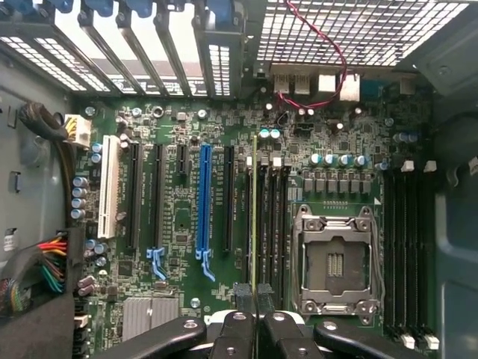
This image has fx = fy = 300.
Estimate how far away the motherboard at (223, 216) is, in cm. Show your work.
Physical size ≈ 30.3 cm
Edges: (79, 222), (421, 210)
Size in the image = √((421 - 79)² + (222 - 210)²) = 342 px
Distance from the camera = focal length × physical size / size in the image = 300 × 30.3 / 342 = 26.6 cm
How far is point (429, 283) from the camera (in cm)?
25.7
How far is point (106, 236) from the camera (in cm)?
24.0
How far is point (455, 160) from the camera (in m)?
0.24
